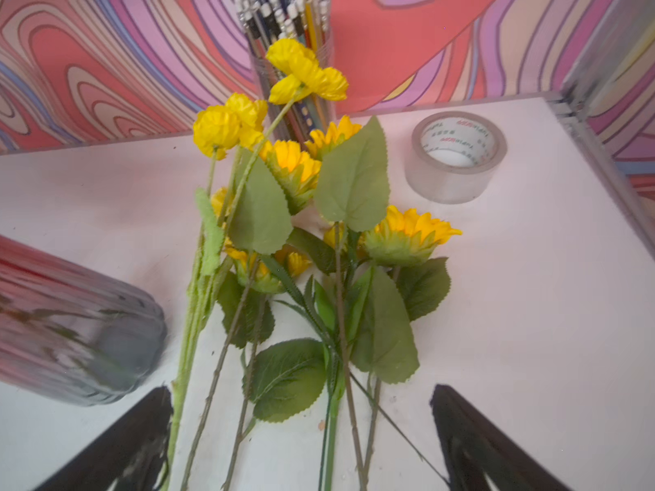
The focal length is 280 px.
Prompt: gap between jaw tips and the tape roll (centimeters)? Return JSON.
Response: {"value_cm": 37.2}

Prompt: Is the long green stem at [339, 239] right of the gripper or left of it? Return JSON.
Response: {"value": "right"}

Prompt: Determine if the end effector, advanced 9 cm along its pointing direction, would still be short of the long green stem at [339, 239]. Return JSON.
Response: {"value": true}

